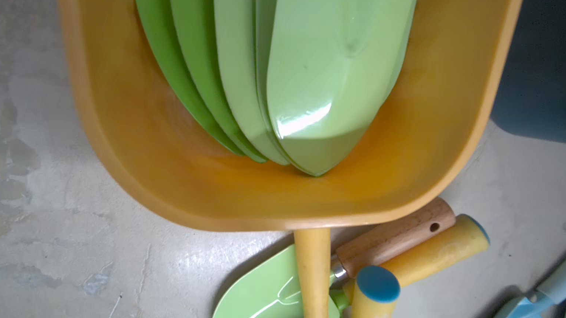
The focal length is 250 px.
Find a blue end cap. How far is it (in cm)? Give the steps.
Position in the image: (377, 283)
Edges: (371, 299), (386, 269)
Size in the image = √((386 − 371)² + (299 − 269)²) = 34 px
True size ≈ 2.2 cm
Depth = focal length × true size / size in the image = 250 × 2.2 / 34 = 16.2 cm
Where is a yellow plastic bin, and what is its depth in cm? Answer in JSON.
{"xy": [414, 169], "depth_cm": 12.5}
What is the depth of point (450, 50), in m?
0.116
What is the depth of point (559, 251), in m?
0.242
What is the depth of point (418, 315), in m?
0.229
